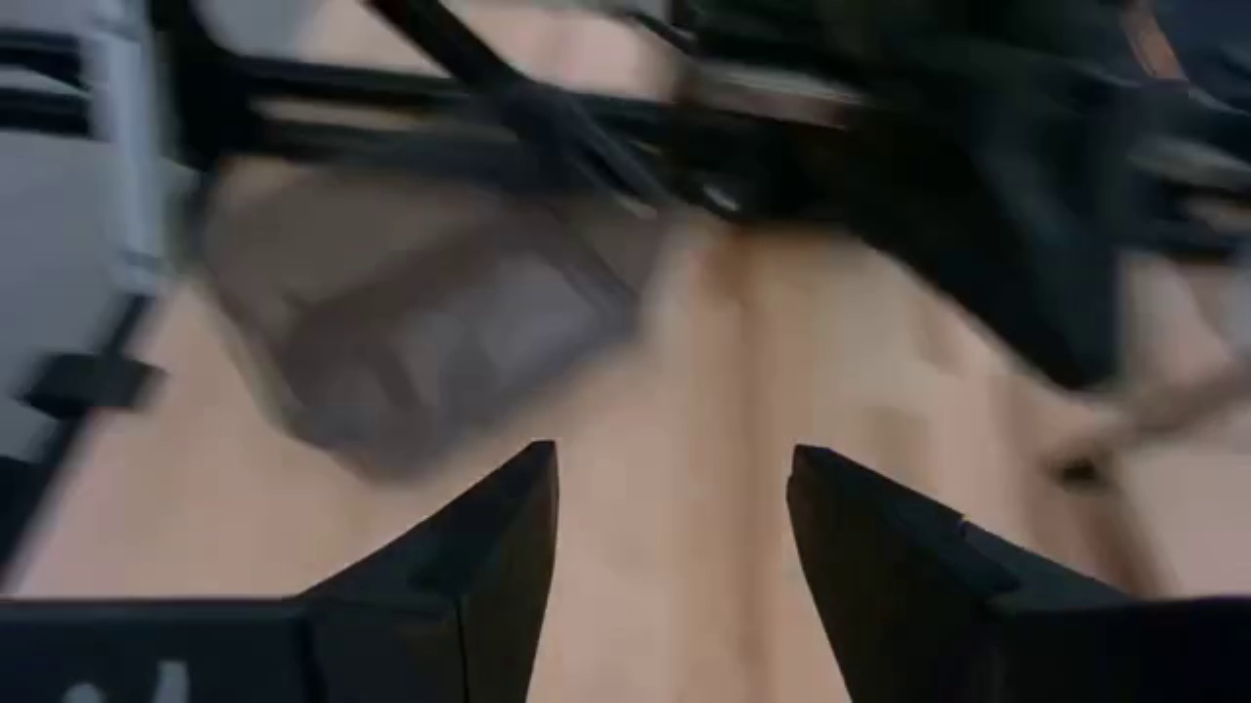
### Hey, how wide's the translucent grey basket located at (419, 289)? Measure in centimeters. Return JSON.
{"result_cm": 20.1}

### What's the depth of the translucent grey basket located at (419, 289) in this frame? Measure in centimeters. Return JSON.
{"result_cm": 35.5}

